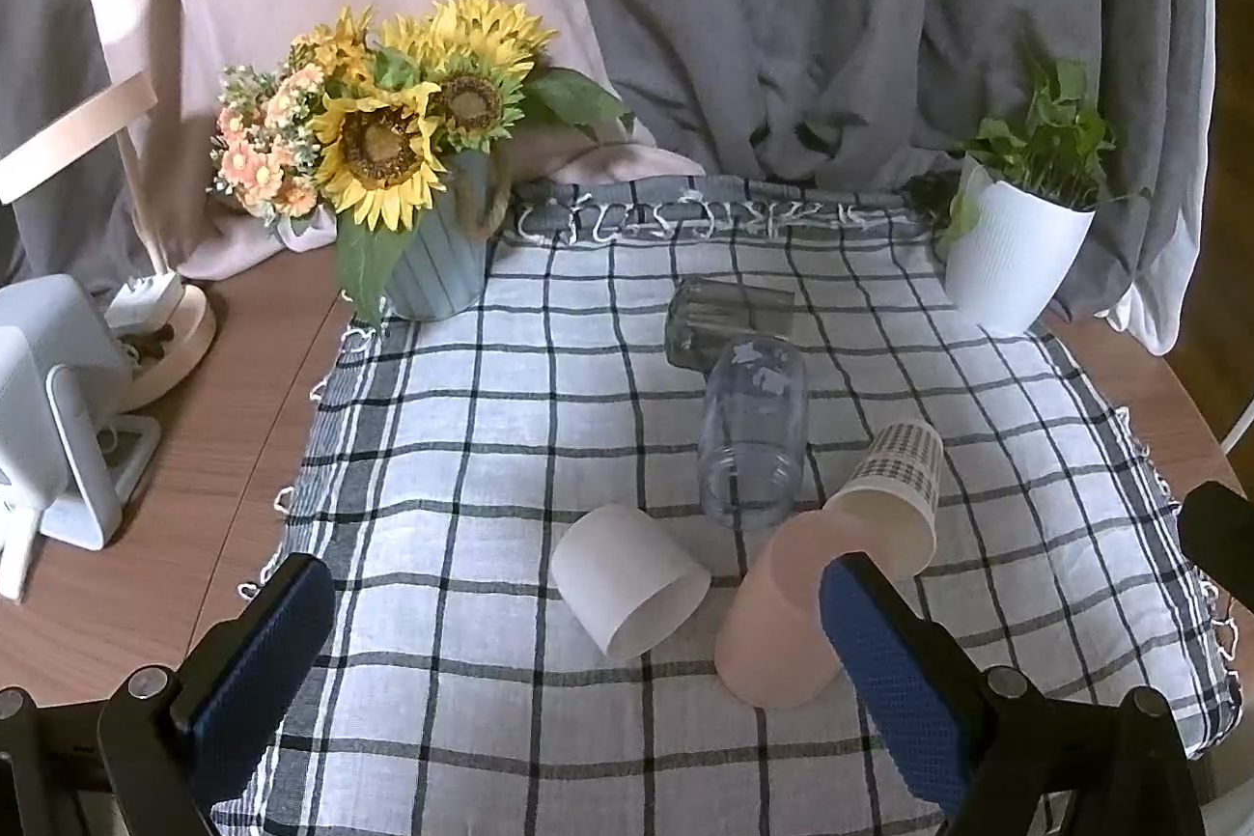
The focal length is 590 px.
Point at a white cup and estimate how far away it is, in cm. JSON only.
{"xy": [629, 581], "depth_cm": 27.3}
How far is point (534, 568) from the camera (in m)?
0.349
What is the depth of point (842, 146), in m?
0.529
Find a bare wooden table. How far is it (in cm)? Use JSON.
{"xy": [217, 430], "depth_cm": 45.0}
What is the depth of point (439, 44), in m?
0.356
